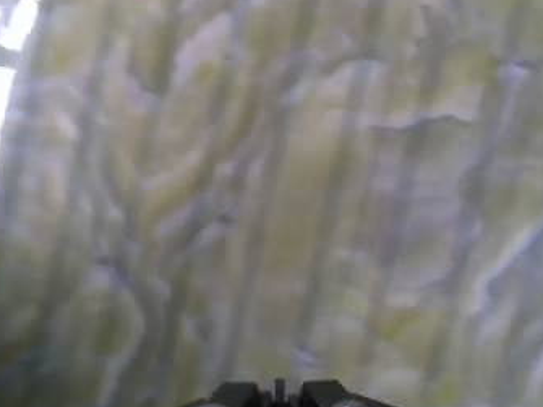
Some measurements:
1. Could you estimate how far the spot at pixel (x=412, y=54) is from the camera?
425 mm.
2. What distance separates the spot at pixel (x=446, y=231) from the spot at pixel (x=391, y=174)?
46 mm.
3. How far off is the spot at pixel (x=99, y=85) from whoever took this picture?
453 mm.
